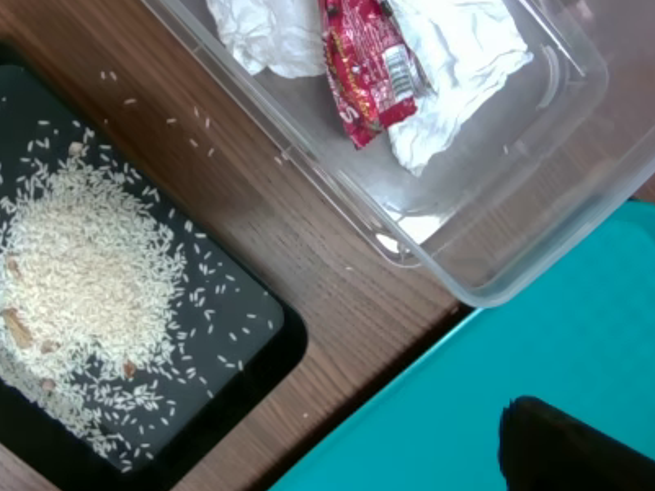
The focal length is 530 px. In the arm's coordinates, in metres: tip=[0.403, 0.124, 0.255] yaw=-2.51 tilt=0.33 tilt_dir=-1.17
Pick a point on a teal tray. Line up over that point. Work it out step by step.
Teal tray: pixel (631, 341)
Where the gripper would land: (217, 225)
Offset right in the picture: about 0.301 m
Offset up in the picture: about -0.084 m
Picture right, in the arm's axes = (cos(yaw), sin(yaw)) = (cos(-2.51), sin(-2.51)) = (-0.807, -0.590)
Picture up, in the arm's axes = (-sin(yaw), cos(yaw)) = (0.590, -0.807)
Move = offset right * picture right + offset up * picture up = 0.301 * (-0.807, -0.590) + (-0.084) * (0.590, -0.807) = (-0.292, -0.110) m
Target = tip + move = (0.403, 0.124) + (-0.292, -0.110) = (0.111, 0.014) m
Distance to move = sqrt((-0.292)^2 + (-0.110)^2) = 0.312 m
Lined up already (within 0.02 m)? 0.312 >= 0.02, so no
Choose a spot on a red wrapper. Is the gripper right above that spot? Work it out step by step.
Red wrapper: pixel (373, 74)
Where the gripper would land: (217, 225)
Offset right in the picture: about 0.091 m
Offset up in the picture: about 0.096 m
Picture right, in the arm's axes = (cos(yaw), sin(yaw)) = (cos(-2.51), sin(-2.51)) = (-0.807, -0.590)
Picture up, in the arm's axes = (-sin(yaw), cos(yaw)) = (0.590, -0.807)
Move = offset right * picture right + offset up * picture up = 0.091 * (-0.807, -0.590) + 0.096 * (0.590, -0.807) = (-0.017, -0.131) m
Target = tip + move = (0.403, 0.124) + (-0.017, -0.131) = (0.386, -0.007) m
Distance to move = sqrt((-0.017)^2 + (-0.131)^2) = 0.132 m
Lined up (within 0.02 m)? 0.132 >= 0.02, so no
